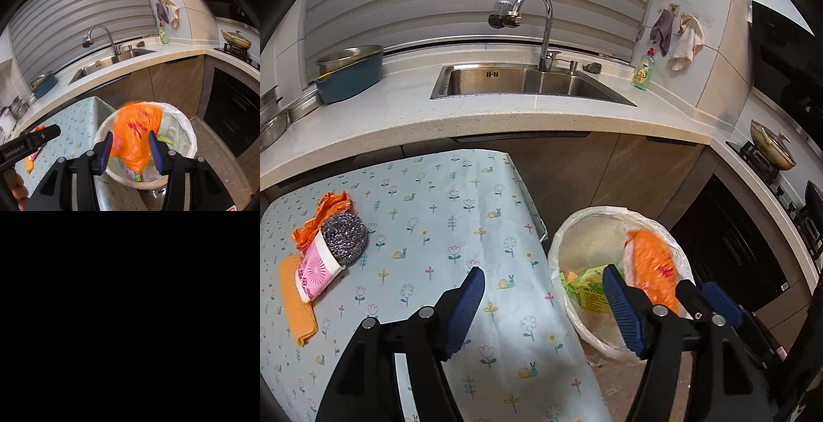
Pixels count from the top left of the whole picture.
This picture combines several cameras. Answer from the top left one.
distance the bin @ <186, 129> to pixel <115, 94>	39cm.
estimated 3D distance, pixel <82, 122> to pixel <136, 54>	74cm.
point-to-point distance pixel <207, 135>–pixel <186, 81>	63cm.
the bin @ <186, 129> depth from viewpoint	22cm.
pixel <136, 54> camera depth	78cm.
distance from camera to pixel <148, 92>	57cm.
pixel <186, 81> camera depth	62cm.
